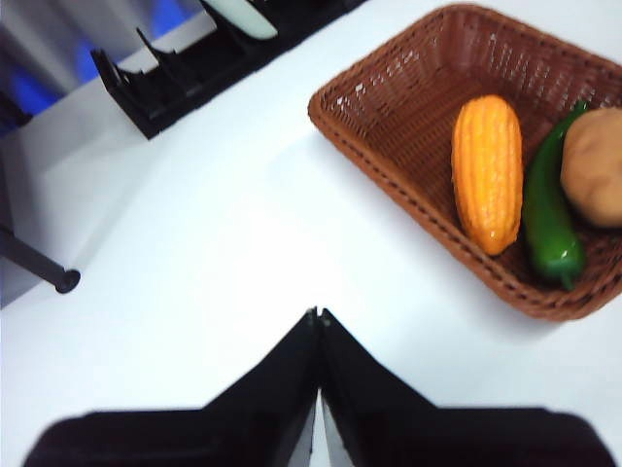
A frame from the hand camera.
For the spot at pixel (x=197, y=213) versus the spot at pixel (x=267, y=372), closer to the camera is the spot at pixel (x=267, y=372).
For the spot at pixel (x=441, y=106) versus the spot at pixel (x=149, y=35), closer to the camera is the spot at pixel (x=441, y=106).
For the spot at pixel (x=593, y=125) versus the spot at pixel (x=16, y=68), closer to the camera is the spot at pixel (x=593, y=125).
By my estimate, the spot at pixel (x=345, y=97) is 424 mm from the camera.
The estimated distance from the spot at pixel (x=16, y=68) to the spot at pixel (x=267, y=372) is 764 mm.
